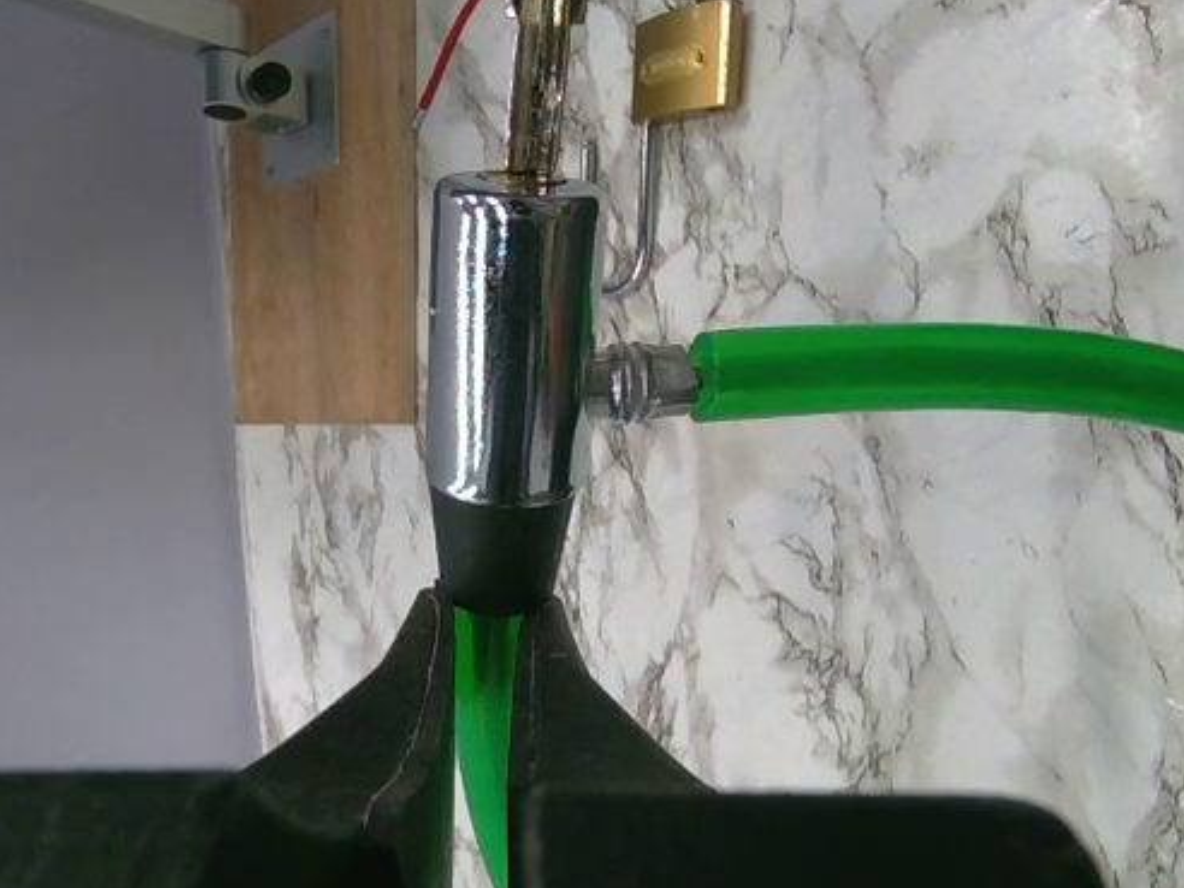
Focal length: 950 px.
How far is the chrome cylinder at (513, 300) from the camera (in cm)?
11.6
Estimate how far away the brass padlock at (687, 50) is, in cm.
41.5
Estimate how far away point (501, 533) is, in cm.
12.4
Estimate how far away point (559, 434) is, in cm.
12.0
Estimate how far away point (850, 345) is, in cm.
12.8
